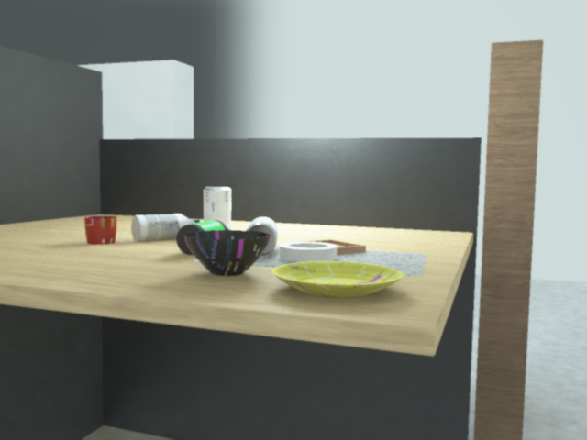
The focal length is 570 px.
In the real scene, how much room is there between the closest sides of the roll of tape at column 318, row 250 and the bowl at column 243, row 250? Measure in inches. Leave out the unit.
4
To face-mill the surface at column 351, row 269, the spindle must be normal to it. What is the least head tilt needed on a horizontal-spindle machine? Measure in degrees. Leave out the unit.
55
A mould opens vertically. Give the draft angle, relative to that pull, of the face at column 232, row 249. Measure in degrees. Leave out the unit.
26
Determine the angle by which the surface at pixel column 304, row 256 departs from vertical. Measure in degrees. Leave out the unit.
0
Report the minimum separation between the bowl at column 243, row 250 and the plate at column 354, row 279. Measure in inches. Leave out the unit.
2
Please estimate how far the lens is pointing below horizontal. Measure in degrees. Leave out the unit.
5
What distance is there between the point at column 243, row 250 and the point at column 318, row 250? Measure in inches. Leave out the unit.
8
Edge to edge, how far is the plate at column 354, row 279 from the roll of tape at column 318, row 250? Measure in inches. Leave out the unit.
5
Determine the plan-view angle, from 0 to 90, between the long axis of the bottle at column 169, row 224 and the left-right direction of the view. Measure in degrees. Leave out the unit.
36
